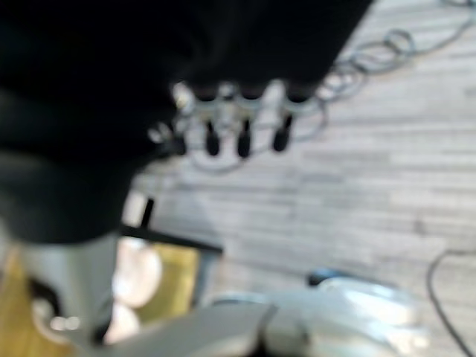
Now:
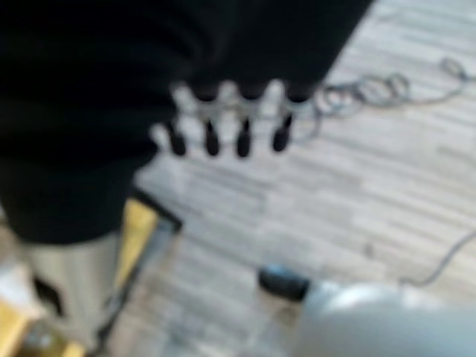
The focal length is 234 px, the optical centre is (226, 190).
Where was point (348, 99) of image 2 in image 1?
[348, 77]
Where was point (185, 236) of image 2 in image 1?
[229, 261]
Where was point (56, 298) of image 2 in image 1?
on the gripper
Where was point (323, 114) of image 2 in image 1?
[327, 101]
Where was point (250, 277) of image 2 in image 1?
[299, 284]
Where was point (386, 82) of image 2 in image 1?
[384, 43]
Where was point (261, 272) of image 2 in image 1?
[310, 277]
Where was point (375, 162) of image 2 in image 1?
[399, 131]
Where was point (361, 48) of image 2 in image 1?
hidden
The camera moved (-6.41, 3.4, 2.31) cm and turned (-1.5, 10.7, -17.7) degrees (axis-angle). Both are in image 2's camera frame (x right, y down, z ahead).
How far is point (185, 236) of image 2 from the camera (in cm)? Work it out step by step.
In image 1: (229, 261)
Lens distortion: small
Corrected for the turn = (229, 261) rotated by (1.5, -10.7, 17.7) degrees = (164, 247)
Disparity in x = 164 - 185 = -21 px
Pixels from centre = 164 - 226 = -62 px
Depth = (focal length * move right - pixels from centre * move ahead) / disparity = (234 * (-6.41) - (-62) * 2.31) / (-21) = (-1499.94 - (-143.22)) / (-21) = -1356.72 / (-21) = 64.6 cm
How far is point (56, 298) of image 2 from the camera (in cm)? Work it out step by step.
In image 1: it moves with the camera, so can't triangulate
Depth ~ 13.9 cm
